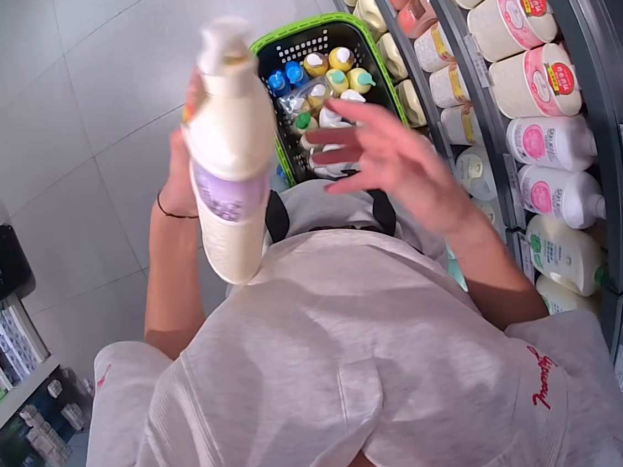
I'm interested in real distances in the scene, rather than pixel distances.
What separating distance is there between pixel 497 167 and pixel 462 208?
43.5cm

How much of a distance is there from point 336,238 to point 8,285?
1998 mm

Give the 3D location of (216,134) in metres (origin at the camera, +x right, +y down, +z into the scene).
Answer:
(-0.056, -0.059, 0.190)

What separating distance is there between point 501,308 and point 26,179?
210.2cm

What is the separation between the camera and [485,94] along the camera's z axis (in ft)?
1.776

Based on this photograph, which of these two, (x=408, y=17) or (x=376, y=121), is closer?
(x=376, y=121)

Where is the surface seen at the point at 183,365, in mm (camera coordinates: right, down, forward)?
(-92, 97, 222)

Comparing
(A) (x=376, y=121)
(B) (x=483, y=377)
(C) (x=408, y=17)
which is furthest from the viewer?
(C) (x=408, y=17)

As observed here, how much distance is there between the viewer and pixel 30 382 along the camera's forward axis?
1.361 metres

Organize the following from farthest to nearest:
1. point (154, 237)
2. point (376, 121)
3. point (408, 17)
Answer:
1. point (408, 17)
2. point (154, 237)
3. point (376, 121)

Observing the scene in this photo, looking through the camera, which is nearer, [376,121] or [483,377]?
[483,377]

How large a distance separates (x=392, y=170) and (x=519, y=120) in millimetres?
478

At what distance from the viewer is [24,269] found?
1.457m

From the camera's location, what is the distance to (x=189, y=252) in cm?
35.9

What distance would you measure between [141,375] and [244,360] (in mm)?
111

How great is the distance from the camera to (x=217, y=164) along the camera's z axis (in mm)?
196

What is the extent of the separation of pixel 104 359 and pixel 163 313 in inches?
3.41

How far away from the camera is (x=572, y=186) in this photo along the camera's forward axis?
421mm

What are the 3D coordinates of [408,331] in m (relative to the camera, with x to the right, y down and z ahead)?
(0.072, 0.072, 0.237)

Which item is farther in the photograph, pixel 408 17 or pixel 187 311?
pixel 408 17

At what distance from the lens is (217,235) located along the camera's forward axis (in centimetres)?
27.5

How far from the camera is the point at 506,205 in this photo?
0.607 metres

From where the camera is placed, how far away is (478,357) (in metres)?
0.202
